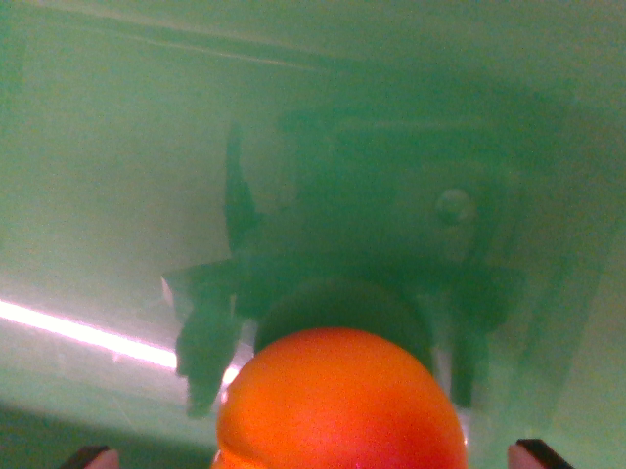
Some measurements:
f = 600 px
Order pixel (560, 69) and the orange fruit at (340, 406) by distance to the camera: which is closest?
The orange fruit at (340, 406).
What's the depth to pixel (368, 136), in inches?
6.1 inches.
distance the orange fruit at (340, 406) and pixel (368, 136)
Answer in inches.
2.7 inches.
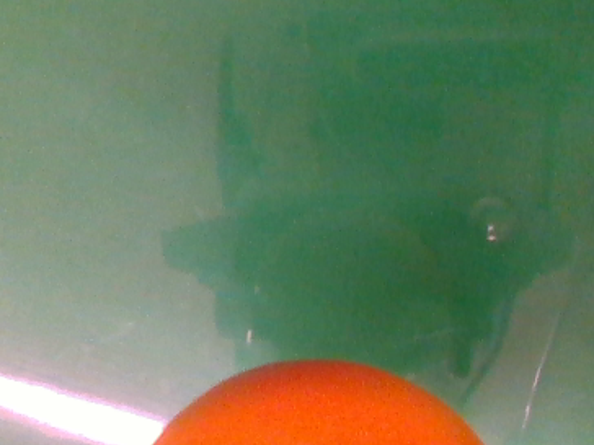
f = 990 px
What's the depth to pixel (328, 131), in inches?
8.2 inches.
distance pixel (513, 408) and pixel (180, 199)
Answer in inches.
3.3 inches.
